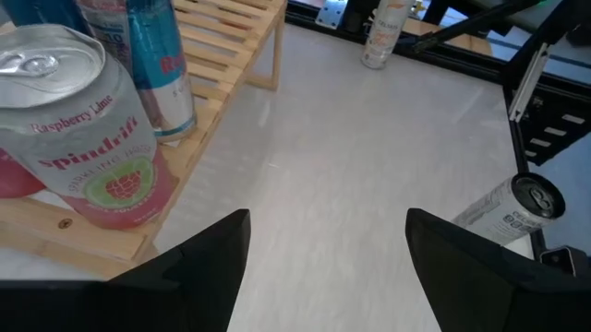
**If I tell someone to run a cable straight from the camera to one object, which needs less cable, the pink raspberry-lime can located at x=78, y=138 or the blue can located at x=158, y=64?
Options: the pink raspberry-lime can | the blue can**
the pink raspberry-lime can

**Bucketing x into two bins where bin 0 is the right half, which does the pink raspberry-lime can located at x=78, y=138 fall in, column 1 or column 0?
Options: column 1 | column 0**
column 1

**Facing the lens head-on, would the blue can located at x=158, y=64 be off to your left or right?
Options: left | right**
right

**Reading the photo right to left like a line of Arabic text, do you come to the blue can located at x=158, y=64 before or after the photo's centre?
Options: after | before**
after

